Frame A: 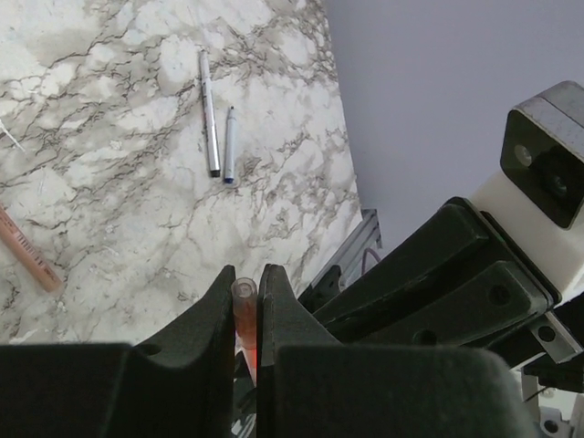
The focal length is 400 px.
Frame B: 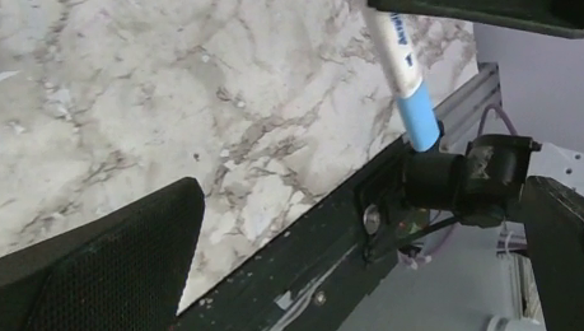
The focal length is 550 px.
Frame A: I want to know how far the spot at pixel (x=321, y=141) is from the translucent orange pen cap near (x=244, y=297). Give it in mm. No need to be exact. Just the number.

554

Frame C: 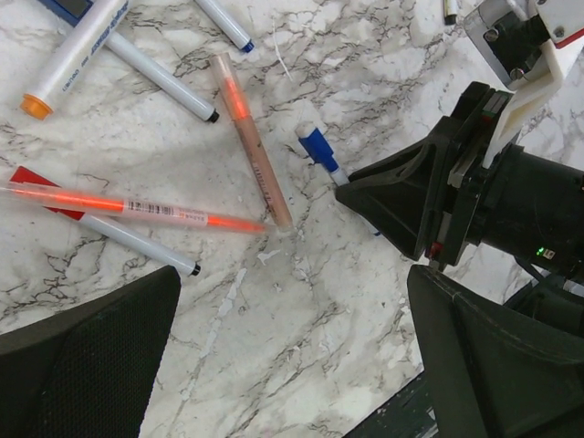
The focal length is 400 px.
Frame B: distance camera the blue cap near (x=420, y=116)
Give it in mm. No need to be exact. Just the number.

197

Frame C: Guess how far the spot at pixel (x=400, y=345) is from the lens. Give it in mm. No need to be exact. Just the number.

364

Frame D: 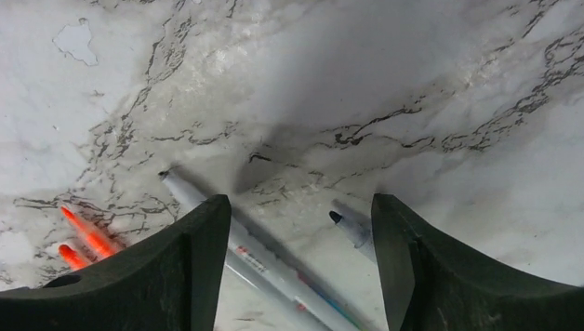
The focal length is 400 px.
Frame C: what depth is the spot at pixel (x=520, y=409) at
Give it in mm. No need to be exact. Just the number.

69

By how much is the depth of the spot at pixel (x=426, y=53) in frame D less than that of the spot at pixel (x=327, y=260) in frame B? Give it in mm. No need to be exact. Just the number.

388

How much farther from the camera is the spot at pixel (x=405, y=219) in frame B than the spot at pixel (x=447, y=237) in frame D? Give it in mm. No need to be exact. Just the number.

504

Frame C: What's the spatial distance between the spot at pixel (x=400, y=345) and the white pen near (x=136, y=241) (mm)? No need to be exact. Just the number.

258

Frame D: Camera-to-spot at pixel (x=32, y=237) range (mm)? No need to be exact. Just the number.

193

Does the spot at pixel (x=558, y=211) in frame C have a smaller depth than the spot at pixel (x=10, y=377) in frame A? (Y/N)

N

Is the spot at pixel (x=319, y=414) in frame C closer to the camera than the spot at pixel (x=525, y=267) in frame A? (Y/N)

N

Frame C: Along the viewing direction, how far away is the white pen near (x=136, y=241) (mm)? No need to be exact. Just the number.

221

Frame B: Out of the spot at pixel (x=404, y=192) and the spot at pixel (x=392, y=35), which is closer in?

spot at pixel (x=392, y=35)

